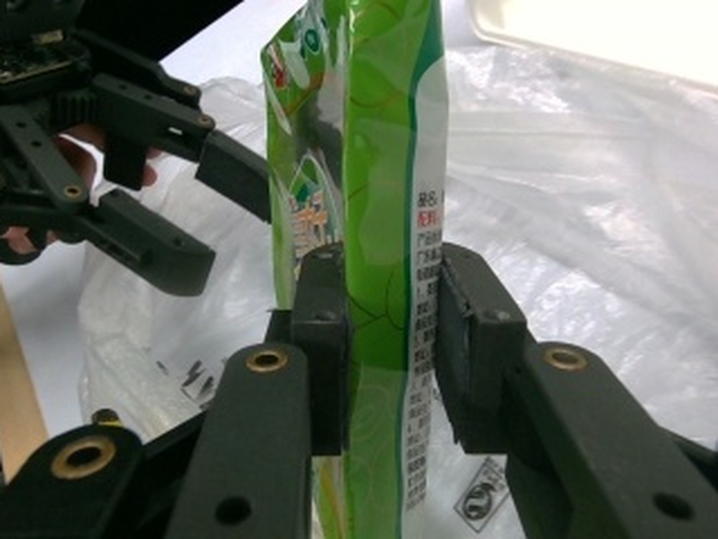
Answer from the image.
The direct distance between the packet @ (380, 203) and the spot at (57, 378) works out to 27 centimeters.
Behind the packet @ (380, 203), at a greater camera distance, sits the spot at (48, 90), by 10 centimeters.
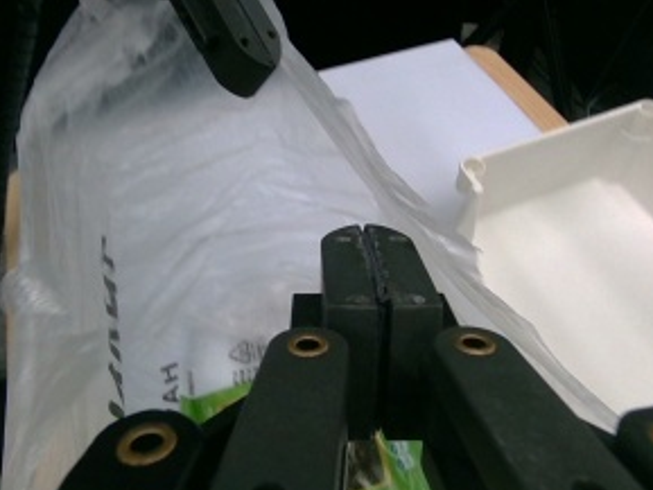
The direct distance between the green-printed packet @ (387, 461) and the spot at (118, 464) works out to 29 centimeters.
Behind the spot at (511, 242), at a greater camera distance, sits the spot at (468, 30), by 113 centimeters.
